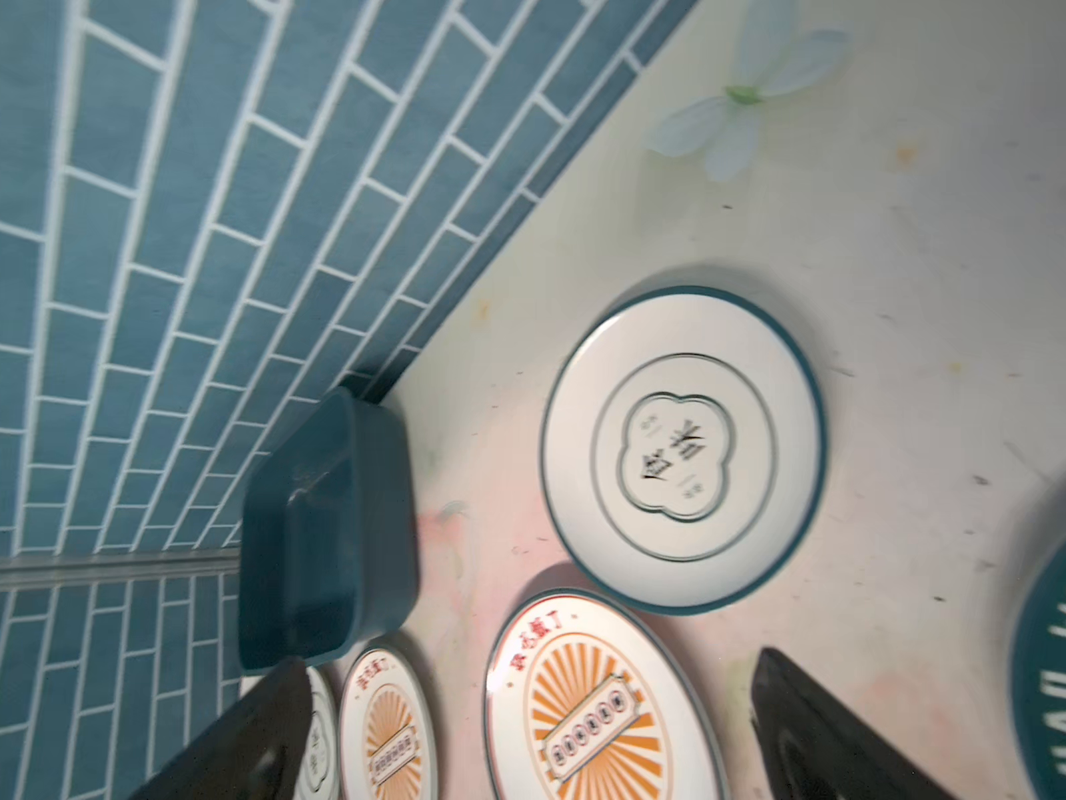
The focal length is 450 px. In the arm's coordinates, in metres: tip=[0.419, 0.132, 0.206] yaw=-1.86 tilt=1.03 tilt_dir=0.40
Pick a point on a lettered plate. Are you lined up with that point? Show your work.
Lettered plate: pixel (595, 726)
Going straight down, the gripper lands at: (801, 598)
Error right in the picture ≈ -0.133 m
Error up in the picture ≈ -0.083 m
Picture right, in the arm's axes = (cos(yaw), sin(yaw)) = (cos(-1.86), sin(-1.86)) = (-0.285, -0.958)
Picture up, in the arm's axes = (-sin(yaw), cos(yaw)) = (0.958, -0.285)
Move = error right · picture right + error up · picture up = -0.133 · (-0.285, -0.958) + (-0.083) · (0.958, -0.285) = (-0.042, 0.151) m
Goal = tip + move = (0.419, 0.132) + (-0.042, 0.151) = (0.377, 0.283) m
Length of the move = √((-0.042)² + 0.151²) = 0.157 m
Lined up (within 0.02 m)? 0.157 ≥ 0.02, so no
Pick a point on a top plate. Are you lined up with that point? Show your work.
Top plate: pixel (683, 418)
Going straight down, the gripper lands at: (801, 598)
Error right in the picture ≈ -0.051 m
Error up in the picture ≈ 0.097 m
Picture right, in the arm's axes = (cos(yaw), sin(yaw)) = (cos(-1.86), sin(-1.86)) = (-0.285, -0.958)
Picture up, in the arm's axes = (-sin(yaw), cos(yaw)) = (0.958, -0.285)
Move = error right · picture right + error up · picture up = -0.051 · (-0.285, -0.958) + 0.097 · (0.958, -0.285) = (0.107, 0.021) m
Goal = tip + move = (0.419, 0.132) + (0.107, 0.021) = (0.526, 0.153) m
Length of the move = √(0.107² + 0.021²) = 0.109 m
Lined up (within 0.02 m)? 0.109 ≥ 0.02, so no
